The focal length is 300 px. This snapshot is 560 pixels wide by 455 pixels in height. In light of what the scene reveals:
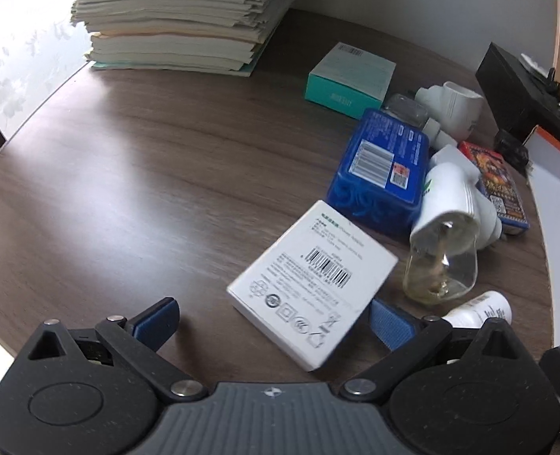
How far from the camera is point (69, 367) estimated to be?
0.182 feet

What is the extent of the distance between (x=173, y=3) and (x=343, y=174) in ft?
0.709

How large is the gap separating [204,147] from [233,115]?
0.044m

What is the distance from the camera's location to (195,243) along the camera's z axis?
17.4 centimetres

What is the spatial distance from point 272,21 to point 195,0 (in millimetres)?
90

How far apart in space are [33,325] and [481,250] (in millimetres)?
326

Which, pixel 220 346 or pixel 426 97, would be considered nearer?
pixel 220 346

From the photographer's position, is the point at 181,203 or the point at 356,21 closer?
the point at 181,203

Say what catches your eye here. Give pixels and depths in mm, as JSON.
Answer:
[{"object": "dark wooden table", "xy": [138, 169], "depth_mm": 198}]

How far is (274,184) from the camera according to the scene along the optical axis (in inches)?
7.94

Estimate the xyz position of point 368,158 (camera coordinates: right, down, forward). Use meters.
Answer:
(0.057, -0.044, 0.181)

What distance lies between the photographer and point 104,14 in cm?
19.8

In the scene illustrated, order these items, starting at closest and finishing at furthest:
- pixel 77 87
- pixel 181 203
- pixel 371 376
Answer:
pixel 371 376, pixel 181 203, pixel 77 87

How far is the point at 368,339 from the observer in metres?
0.152

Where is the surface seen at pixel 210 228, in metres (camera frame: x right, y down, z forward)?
(-0.043, 0.001, 0.180)

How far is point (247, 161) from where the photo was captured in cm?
21.0

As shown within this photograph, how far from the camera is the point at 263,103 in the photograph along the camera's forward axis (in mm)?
248

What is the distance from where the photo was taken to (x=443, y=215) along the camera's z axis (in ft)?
0.488
